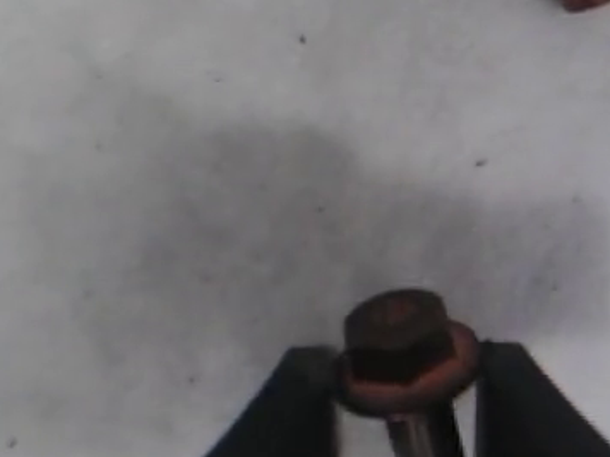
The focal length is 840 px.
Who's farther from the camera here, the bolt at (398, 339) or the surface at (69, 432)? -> The surface at (69, 432)
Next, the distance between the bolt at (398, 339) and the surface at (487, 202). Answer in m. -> Around 0.033 m
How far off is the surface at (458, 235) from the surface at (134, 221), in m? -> Around 0.050 m
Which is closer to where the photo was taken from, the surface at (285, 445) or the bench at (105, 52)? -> The surface at (285, 445)
